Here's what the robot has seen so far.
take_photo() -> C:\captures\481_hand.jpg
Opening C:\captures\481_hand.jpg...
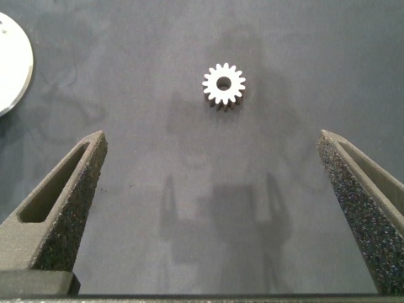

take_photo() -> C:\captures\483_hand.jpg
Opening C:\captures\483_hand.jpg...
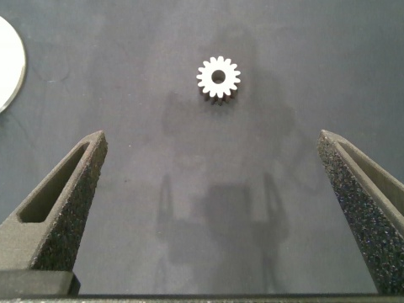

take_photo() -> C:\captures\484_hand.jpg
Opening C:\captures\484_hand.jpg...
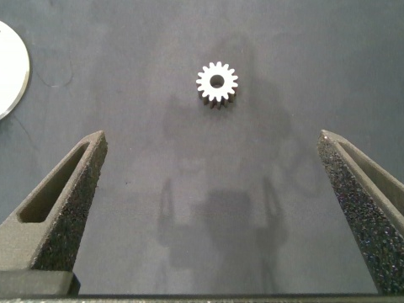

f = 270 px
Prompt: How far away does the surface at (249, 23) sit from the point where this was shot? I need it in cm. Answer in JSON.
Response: {"estimate_cm": 31}

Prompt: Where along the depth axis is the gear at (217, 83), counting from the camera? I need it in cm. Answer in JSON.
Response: {"estimate_cm": 29}

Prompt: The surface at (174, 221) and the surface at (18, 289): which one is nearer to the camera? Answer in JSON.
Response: {"estimate": "surface at (18, 289)"}

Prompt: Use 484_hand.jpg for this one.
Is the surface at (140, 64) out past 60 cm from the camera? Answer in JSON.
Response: {"estimate": false}

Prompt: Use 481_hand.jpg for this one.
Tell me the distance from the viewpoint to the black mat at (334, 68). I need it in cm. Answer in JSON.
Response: {"estimate_cm": 29}

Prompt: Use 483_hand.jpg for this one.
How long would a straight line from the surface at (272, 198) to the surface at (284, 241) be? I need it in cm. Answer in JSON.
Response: {"estimate_cm": 4}

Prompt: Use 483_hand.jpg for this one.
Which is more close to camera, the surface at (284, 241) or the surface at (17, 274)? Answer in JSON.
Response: {"estimate": "surface at (17, 274)"}

